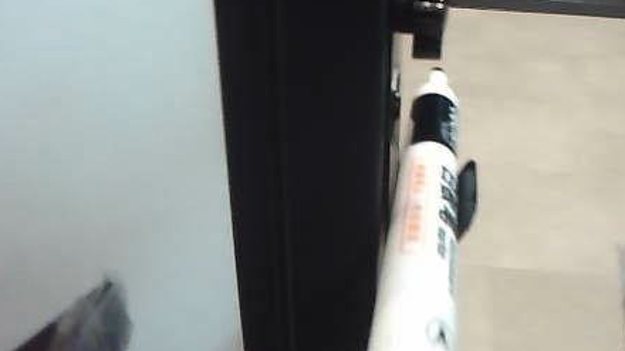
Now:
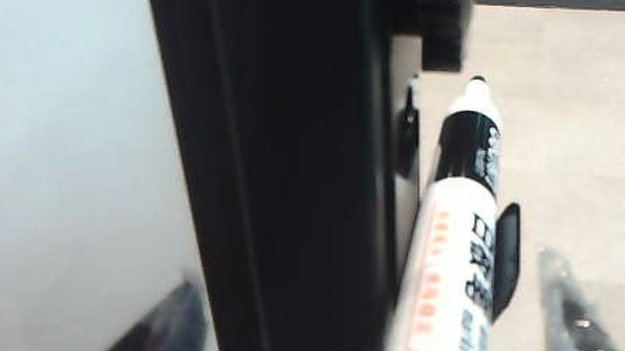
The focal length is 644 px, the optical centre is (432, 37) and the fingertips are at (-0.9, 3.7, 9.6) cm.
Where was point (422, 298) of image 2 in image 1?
[409, 219]
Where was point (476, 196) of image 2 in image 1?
[443, 155]
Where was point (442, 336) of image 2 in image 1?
[425, 242]
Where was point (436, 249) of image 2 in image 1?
[417, 188]
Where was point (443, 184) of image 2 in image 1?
[418, 146]
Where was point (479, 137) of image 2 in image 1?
[442, 113]
